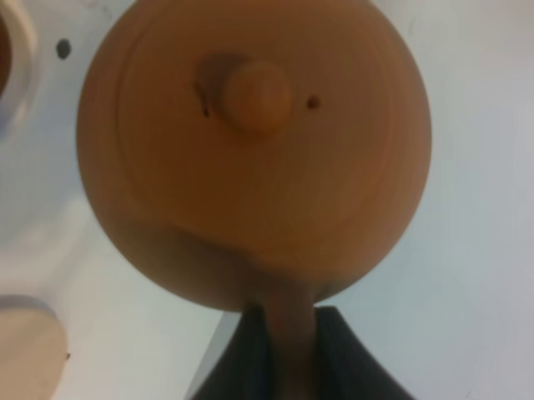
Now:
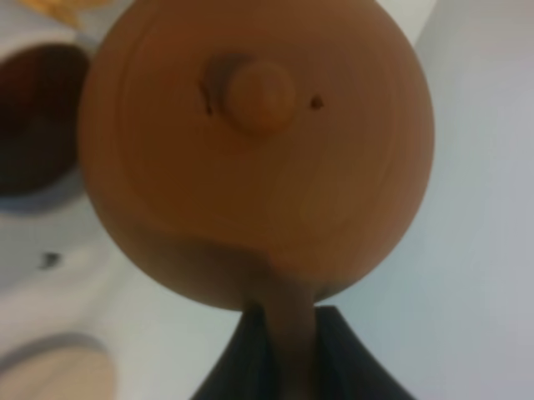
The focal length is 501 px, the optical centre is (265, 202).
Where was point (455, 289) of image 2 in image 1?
[407, 243]
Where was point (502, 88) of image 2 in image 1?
[449, 42]
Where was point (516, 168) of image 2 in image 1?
[464, 122]
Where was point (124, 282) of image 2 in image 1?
[59, 243]
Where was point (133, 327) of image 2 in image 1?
[73, 289]
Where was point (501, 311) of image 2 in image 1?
[452, 262]
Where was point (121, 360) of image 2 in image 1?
[63, 323]
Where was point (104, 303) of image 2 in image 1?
[38, 265]
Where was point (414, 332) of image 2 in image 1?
[368, 286]
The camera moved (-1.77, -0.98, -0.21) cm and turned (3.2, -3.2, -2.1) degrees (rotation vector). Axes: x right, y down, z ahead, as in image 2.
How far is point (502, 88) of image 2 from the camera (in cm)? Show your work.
Match in image 1: (449, 42)
Lens distortion: small
Corrected for the turn = (449, 42) rotated by (-3.2, 3.2, 2.1) degrees = (484, 76)
Shift in x = 484 - 502 = -18 px
Pixels from centre = 484 - 265 = 219 px
Depth = (focal length * move right - pixels from centre * move ahead) / shift = (501 * (-1.77) - 219 * (-0.21)) / (-18) = (-886.77 - (-45.99)) / (-18) = -840.78 / (-18) = 46.7 cm
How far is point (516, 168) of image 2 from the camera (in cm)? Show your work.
Match in image 1: (464, 122)
Lens distortion: small
Corrected for the turn = (464, 122) rotated by (-3.2, 3.2, 2.1) degrees = (498, 157)
Shift in x = 498 - 516 = -18 px
Pixels from centre = 498 - 265 = 233 px
Depth = (focal length * move right - pixels from centre * move ahead) / shift = (501 * (-1.77) - 233 * (-0.21)) / (-18) = (-886.77 - (-48.93)) / (-18) = -837.84 / (-18) = 46.5 cm
